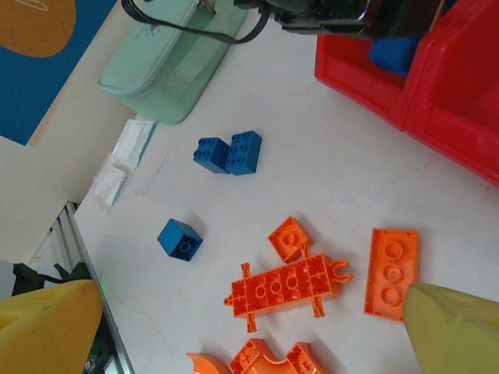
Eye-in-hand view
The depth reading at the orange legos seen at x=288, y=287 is 251 mm.
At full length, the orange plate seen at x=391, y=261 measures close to 64 mm.
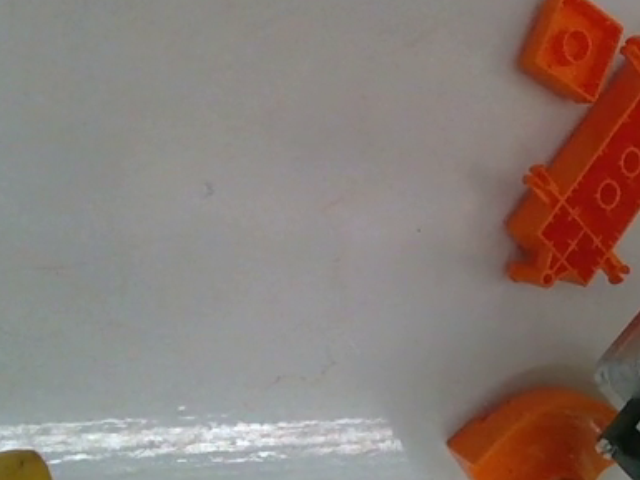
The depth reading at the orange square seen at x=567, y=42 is 243 mm.
